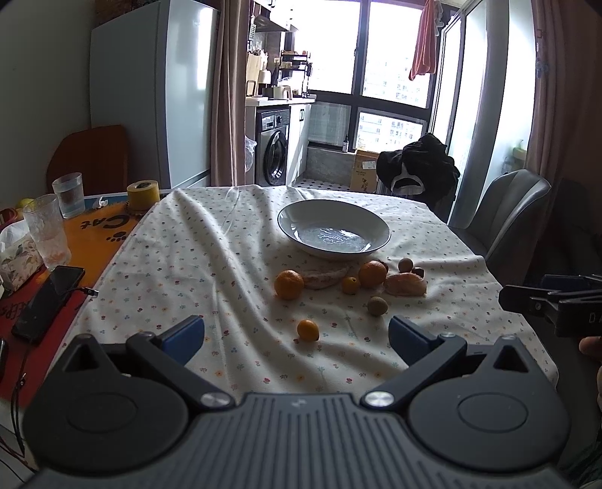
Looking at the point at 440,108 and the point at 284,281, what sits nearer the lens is the point at 284,281.
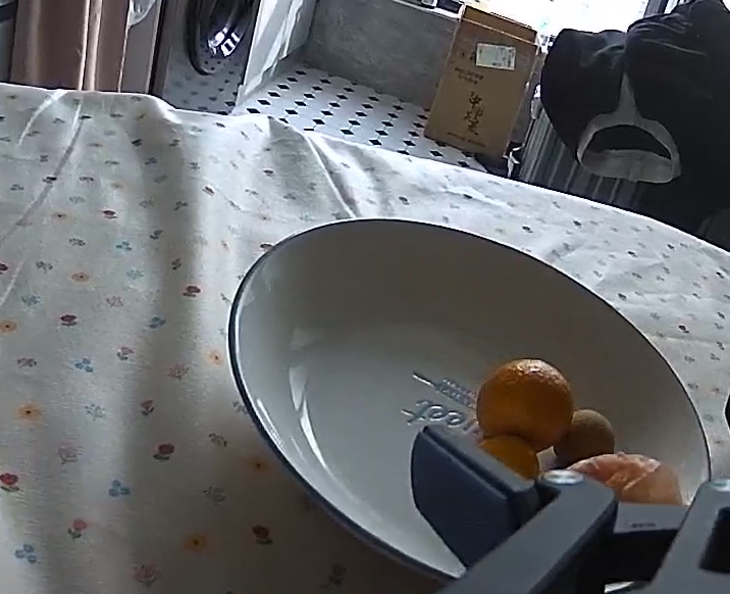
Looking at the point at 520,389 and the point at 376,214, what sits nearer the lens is the point at 520,389.
